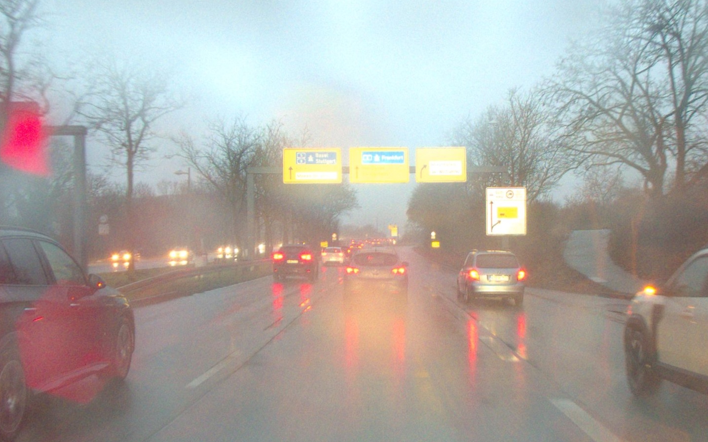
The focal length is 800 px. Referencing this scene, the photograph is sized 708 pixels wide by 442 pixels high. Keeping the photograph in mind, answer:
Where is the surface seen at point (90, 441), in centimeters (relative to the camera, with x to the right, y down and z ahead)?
(-210, 168, 640)

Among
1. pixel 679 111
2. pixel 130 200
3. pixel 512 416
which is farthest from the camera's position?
pixel 512 416

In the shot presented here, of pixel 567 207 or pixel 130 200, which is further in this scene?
pixel 567 207

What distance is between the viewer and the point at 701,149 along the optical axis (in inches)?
1084

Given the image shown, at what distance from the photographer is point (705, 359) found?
6.89m

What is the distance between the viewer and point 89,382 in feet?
26.0

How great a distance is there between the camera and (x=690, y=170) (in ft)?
106

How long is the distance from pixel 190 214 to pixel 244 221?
3.15 meters

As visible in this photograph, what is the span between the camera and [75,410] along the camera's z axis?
7321 mm

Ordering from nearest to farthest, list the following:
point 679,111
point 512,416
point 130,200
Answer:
point 679,111
point 130,200
point 512,416

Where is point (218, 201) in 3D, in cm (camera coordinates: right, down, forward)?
(-789, -106, 4706)

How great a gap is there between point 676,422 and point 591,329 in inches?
1592

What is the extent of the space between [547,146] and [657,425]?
134ft

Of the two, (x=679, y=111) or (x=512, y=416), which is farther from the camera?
(x=512, y=416)

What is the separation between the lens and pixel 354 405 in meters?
46.8

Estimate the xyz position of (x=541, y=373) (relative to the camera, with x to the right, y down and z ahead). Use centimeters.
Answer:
(1110, 861, 4634)

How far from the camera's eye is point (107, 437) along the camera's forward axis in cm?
663

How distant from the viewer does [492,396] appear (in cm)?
4652

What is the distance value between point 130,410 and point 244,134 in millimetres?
40377

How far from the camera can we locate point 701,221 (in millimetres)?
33032

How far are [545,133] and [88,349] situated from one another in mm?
41658

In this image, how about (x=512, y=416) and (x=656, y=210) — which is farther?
(x=512, y=416)

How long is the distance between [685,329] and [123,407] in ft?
17.6
